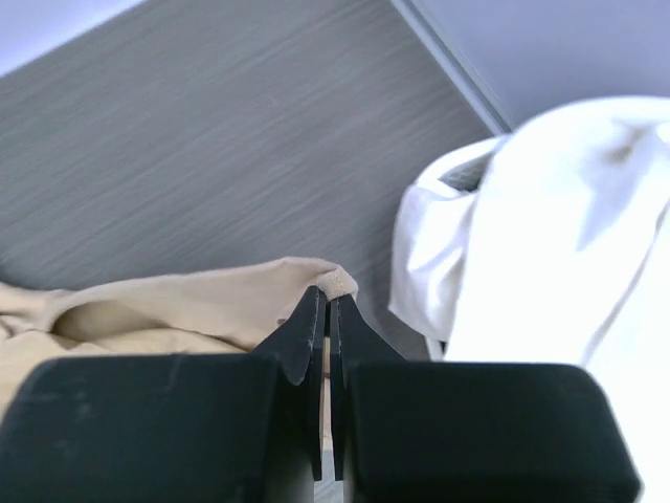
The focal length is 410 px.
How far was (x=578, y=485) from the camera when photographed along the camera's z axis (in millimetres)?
29

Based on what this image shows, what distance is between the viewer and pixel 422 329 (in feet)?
1.008

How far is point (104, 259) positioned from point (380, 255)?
28.2 centimetres

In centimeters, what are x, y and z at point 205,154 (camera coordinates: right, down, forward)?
(-14.0, -10.3, 43.6)

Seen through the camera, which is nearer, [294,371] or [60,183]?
[294,371]

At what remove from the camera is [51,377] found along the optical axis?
0.034 metres

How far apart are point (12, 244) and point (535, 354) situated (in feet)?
1.630

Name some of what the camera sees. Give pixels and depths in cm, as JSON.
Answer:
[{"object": "tan t-shirt", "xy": [178, 308], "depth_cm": 32.8}]

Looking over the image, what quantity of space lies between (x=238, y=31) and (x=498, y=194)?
358 mm

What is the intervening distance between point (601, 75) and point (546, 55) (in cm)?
5.8

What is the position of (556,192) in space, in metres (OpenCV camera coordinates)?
(0.158, -0.042, 0.293)

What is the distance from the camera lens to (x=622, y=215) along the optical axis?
0.265m

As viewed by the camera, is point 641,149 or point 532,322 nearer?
point 532,322

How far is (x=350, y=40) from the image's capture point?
0.463 metres

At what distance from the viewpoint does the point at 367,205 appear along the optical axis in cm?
42.1

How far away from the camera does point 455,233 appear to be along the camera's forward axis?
291mm

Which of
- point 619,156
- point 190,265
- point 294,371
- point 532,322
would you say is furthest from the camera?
point 190,265

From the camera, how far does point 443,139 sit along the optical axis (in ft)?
1.422
